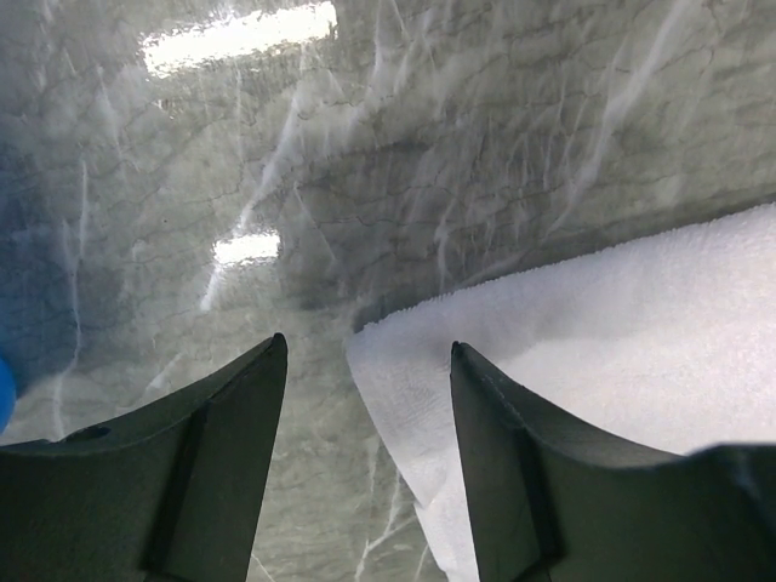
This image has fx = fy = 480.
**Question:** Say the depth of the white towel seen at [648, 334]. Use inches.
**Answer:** It's 6.2 in away.

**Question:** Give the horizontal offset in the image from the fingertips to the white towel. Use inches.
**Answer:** Probably 3.7 in right.

